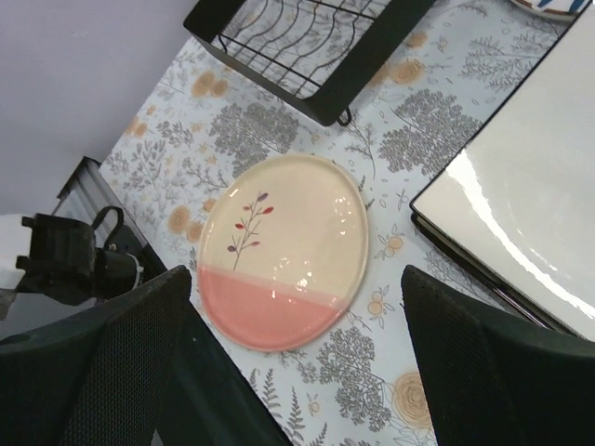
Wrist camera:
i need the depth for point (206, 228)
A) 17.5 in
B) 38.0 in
A
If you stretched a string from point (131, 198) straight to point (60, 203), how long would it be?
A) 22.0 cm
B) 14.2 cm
A
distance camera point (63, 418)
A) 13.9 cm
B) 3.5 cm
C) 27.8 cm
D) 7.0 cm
D
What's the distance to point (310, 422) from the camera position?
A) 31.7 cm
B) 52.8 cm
A
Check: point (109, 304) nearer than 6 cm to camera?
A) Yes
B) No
B
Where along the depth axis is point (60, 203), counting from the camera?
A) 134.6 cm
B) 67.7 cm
B
